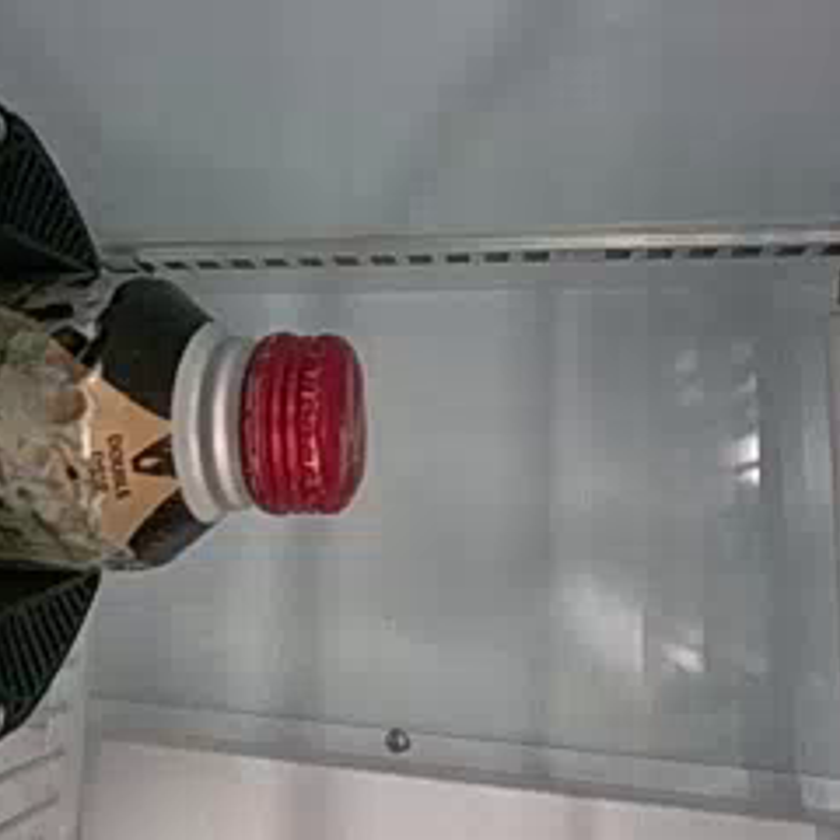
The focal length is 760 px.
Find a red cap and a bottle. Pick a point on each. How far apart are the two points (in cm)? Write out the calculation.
Red cap: at (306, 383), depth: about 13.7 cm
Bottle: at (36, 421), depth: about 13.6 cm
Gap across the image: about 4.9 cm
Depth gap = 13.7 - 13.6 = 0.1 cm
Distance = sqrt(gap across the image^2 + depth gap^2) = sqrt(4.9^2 + 0.1^2) = 4.9 cm
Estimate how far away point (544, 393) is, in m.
0.30
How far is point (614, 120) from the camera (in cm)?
19.6
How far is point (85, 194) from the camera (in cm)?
25.7
